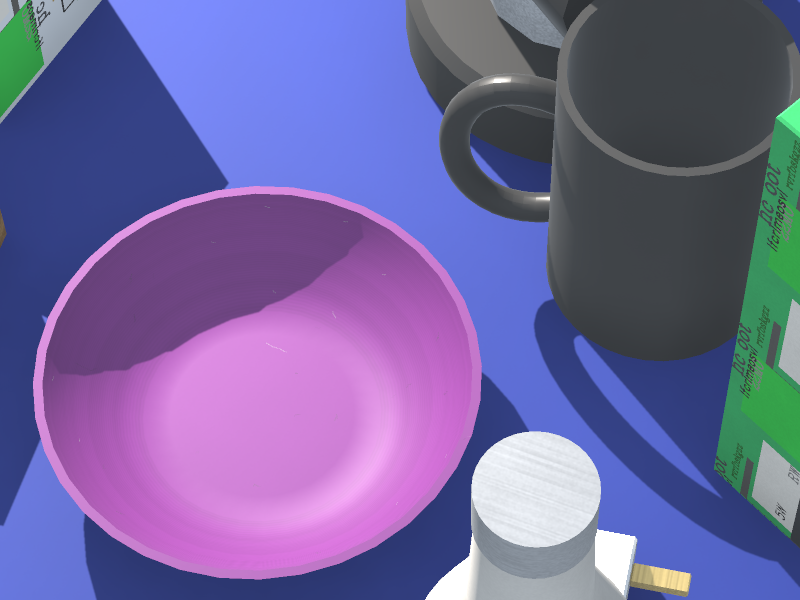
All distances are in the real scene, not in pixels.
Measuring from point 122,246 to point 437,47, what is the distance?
0.128 metres

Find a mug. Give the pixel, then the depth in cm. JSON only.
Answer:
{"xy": [624, 214], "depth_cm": 87.0}

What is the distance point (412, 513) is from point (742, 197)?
0.460ft

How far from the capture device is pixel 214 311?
37.27 inches

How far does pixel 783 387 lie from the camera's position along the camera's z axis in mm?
842

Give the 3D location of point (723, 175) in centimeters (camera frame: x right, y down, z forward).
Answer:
(9.6, -3.7, 84.7)

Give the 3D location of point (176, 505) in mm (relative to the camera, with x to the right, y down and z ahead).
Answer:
(-71, 66, 910)

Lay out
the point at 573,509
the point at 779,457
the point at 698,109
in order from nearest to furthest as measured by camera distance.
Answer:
the point at 573,509, the point at 779,457, the point at 698,109

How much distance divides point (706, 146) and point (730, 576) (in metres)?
0.148

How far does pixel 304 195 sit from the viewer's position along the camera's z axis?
3.083ft

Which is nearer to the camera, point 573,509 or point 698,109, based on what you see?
point 573,509

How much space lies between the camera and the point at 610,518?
2.992 ft

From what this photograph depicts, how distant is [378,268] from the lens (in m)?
0.939

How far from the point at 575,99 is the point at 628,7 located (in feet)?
0.120

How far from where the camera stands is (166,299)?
943 mm

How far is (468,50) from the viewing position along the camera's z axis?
963mm

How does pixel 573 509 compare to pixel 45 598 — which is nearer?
pixel 573 509

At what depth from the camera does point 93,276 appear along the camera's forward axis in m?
0.928
